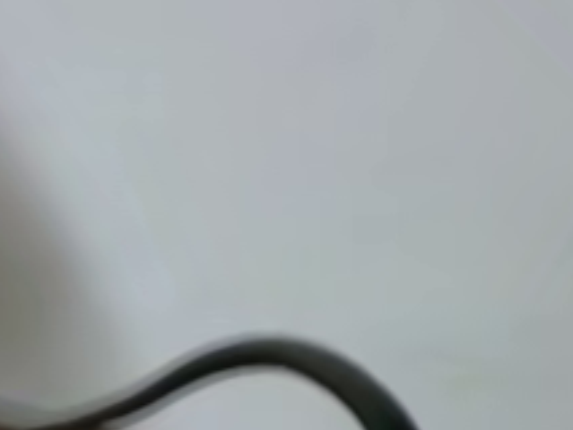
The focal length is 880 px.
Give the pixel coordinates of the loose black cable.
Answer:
(278, 356)

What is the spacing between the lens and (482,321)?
15.86 inches

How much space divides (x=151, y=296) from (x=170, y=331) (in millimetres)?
25

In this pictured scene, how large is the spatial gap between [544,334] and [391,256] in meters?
0.092

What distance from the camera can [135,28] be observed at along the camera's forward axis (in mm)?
317

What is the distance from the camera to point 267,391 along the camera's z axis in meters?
0.447

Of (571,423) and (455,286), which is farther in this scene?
(571,423)

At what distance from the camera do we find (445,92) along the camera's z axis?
0.322 metres

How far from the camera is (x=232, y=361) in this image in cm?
43.3

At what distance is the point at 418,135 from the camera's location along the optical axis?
0.336m

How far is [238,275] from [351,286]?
50mm

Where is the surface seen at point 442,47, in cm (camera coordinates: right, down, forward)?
(5.6, -6.0, 31.0)

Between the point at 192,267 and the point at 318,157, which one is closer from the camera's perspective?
the point at 318,157

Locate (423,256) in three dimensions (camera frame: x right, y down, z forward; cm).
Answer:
(6.0, 1.8, 37.8)

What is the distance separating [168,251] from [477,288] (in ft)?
0.446

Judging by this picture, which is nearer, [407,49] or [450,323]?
[407,49]

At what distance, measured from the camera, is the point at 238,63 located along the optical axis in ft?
1.056

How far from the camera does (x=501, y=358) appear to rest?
0.421 metres
